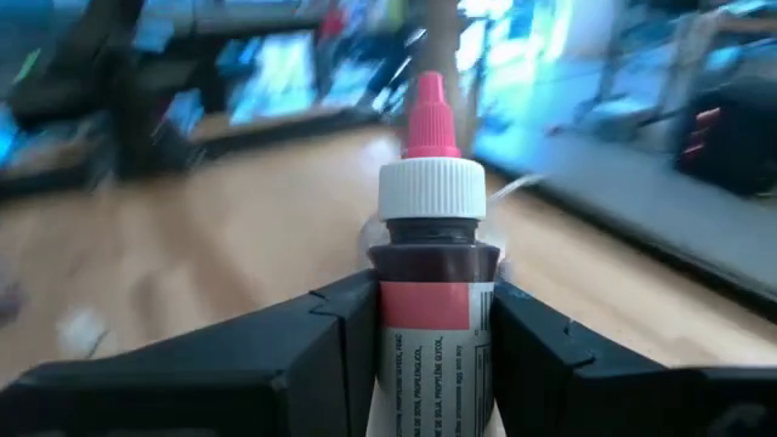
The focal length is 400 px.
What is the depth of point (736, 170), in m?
2.205
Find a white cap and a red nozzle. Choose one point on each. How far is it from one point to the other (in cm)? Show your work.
White cap: pixel (432, 187), depth ≈ 8.5 cm
Red nozzle: pixel (430, 129), depth ≈ 9.1 cm
Gap across the image ≈ 1.4 cm
Depth gap = 9.1 - 8.5 = 0.6 cm
Straight-line distance = √(gap across the image² + depth gap²) = √(1.4² + 0.6²) = 1.5 cm
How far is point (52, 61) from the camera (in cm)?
42.8
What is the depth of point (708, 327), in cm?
30.1
